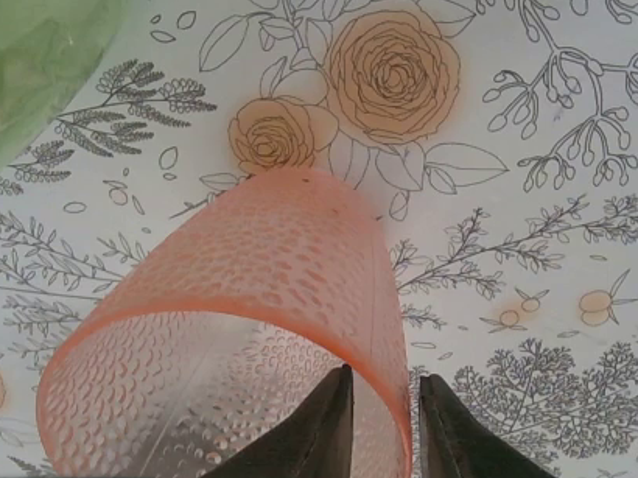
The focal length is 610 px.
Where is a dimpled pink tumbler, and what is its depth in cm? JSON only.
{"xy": [269, 291], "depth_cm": 11.3}
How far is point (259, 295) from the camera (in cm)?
11.0
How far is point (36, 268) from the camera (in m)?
0.22
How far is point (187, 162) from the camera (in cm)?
19.3
